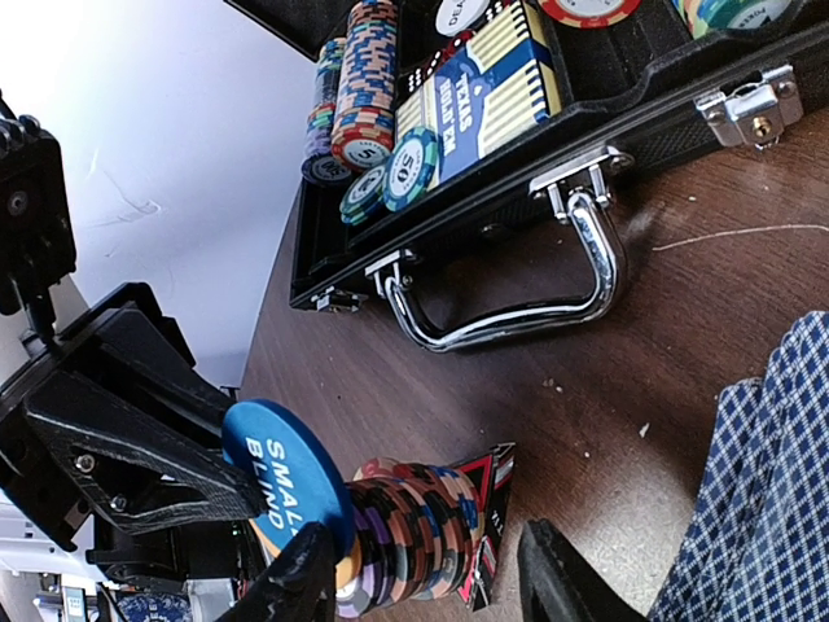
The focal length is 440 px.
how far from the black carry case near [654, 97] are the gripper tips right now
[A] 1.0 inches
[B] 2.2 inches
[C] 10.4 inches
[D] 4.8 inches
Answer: D
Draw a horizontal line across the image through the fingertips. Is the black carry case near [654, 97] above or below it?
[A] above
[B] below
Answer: A
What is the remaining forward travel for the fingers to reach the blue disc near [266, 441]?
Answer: 0.5 inches
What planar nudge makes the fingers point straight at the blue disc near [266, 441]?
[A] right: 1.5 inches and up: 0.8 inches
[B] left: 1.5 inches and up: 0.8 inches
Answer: B
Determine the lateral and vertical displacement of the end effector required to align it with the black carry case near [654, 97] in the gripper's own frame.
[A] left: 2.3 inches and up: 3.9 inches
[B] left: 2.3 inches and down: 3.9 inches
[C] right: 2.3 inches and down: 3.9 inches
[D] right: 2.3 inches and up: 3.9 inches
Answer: D
